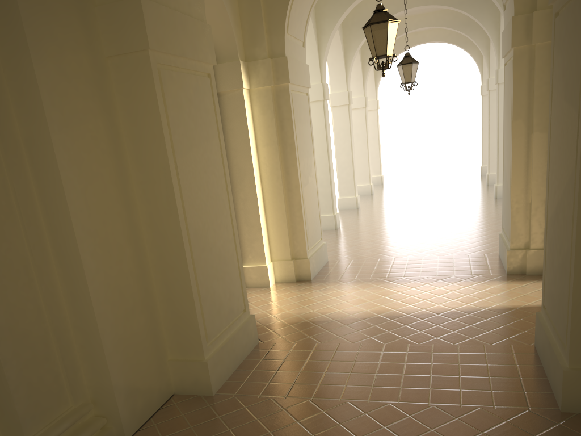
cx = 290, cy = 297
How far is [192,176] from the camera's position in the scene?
210 inches

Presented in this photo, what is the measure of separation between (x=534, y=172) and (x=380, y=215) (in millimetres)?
8183

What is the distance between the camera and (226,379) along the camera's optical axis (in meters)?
5.93

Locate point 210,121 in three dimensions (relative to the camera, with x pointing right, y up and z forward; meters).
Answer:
(-0.93, 2.04, 5.76)

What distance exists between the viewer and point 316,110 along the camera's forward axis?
44.9 ft

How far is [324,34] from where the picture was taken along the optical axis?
13.0 m

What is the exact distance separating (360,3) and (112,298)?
15187mm

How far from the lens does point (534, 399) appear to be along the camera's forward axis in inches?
188

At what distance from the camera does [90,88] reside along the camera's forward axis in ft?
14.7

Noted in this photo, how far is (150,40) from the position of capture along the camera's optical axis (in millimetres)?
4556

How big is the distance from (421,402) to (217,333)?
2.42 m

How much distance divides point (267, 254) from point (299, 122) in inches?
98.9

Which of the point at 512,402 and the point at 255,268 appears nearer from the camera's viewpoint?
the point at 512,402

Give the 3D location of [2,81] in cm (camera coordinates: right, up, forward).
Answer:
(-229, 172, 396)

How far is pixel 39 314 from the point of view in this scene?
4.32 meters

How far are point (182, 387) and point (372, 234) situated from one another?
28.8 feet

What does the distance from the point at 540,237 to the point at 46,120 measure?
742cm

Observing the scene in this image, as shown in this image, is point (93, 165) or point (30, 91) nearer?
point (30, 91)

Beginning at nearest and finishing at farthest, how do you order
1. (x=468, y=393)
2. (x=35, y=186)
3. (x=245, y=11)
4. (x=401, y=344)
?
1. (x=35, y=186)
2. (x=468, y=393)
3. (x=401, y=344)
4. (x=245, y=11)

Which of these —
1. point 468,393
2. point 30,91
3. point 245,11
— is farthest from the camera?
point 245,11

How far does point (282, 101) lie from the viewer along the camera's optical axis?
879 centimetres

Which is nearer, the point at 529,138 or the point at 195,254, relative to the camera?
the point at 195,254

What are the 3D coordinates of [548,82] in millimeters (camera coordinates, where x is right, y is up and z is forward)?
(3895, 3234, 7488)
